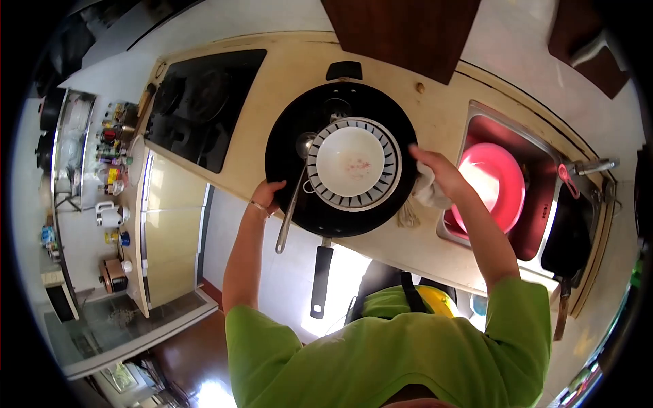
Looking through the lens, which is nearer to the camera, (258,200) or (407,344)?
(407,344)

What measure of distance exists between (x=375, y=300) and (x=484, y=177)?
1.728 ft

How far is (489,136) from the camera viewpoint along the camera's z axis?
0.502 meters

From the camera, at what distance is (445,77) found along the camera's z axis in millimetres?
388

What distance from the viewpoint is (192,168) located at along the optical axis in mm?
600

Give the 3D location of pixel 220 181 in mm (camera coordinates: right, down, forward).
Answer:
(-341, -49, 581)

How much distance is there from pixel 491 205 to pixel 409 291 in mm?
444

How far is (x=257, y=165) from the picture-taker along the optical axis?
563mm

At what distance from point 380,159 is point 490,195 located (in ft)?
1.697

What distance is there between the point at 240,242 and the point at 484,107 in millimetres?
655

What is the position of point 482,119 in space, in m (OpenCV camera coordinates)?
(0.448, -0.232, 0.472)

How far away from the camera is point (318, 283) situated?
413mm

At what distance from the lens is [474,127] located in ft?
1.635

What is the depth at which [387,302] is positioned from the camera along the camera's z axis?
42.6 centimetres

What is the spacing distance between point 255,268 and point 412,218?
1.140 feet

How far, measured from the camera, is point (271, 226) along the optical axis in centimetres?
141.4

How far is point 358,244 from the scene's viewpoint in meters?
0.477

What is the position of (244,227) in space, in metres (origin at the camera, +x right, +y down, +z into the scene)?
(-0.171, 0.059, 0.386)

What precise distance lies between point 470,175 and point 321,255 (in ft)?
1.756
